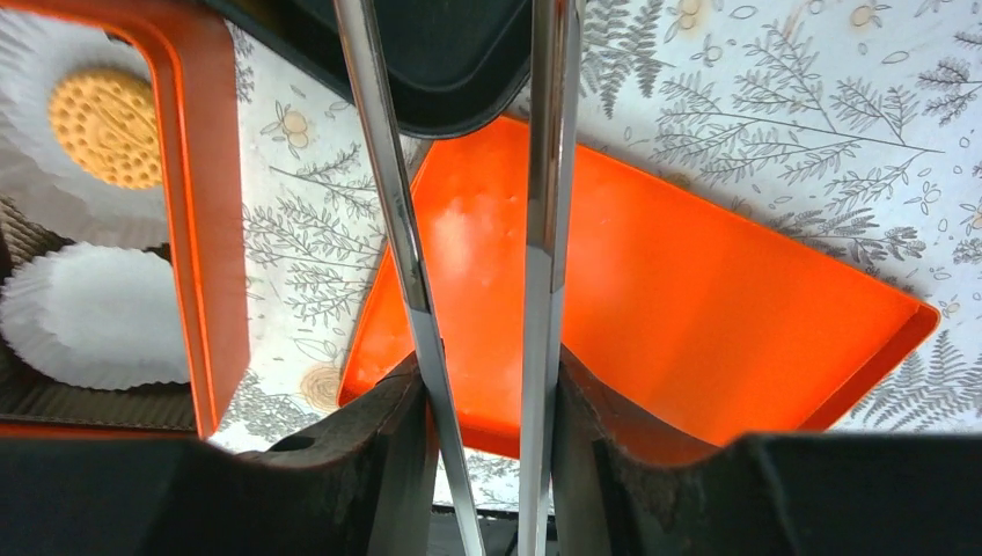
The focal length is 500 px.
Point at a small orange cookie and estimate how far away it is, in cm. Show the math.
Location: (100, 104)
Edge pixels: (98, 69), (108, 182)
Apparent size = sqrt((108 - 98)**2 + (182 - 69)**2) = 113 px
Real size ~ 4.6 cm
Depth = focal length * real size / apparent size = 500 * 4.6 / 113 = 20.4 cm
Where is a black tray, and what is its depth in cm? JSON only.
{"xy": [455, 41], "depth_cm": 20.9}
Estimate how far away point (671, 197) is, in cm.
25.7
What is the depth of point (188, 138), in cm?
17.5
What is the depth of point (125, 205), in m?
0.223
